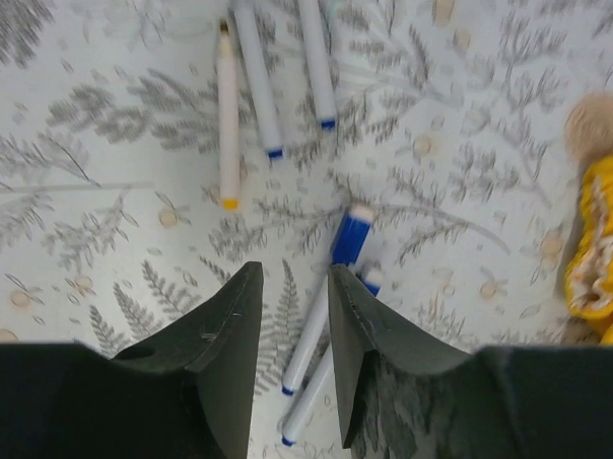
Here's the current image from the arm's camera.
Compared with the fingertips, the pen @ (244, 12) sits off to the side by 2.5cm to the left.
The lateral move that lines the hand up with the floral cloth @ (50, 230) is 12.4cm to the left.
Measured along the approach axis, the fingertips are short of the floral cloth @ (50, 230) by 5.5cm.
